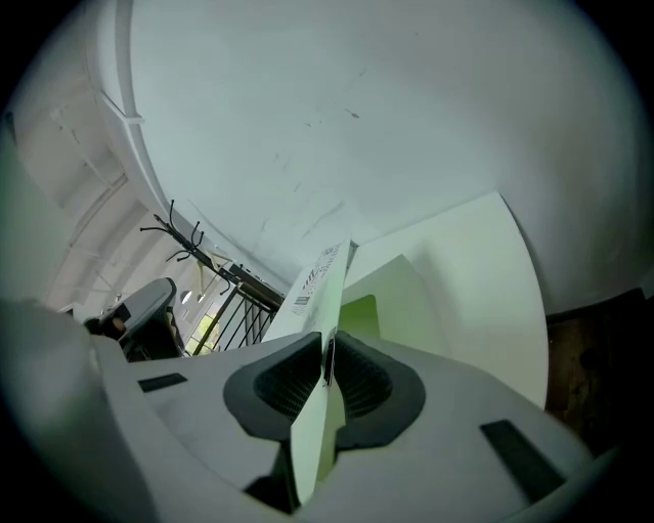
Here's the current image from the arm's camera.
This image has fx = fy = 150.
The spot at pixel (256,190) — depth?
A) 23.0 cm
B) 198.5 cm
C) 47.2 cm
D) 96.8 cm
C)
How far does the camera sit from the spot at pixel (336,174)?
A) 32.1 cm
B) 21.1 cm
A)
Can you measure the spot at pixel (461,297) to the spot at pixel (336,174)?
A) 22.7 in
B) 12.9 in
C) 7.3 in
B)
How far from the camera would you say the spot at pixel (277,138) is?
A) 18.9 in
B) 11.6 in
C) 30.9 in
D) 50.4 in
B)
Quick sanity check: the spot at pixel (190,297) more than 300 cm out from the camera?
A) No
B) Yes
B)
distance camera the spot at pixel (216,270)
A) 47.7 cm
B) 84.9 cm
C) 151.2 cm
B)
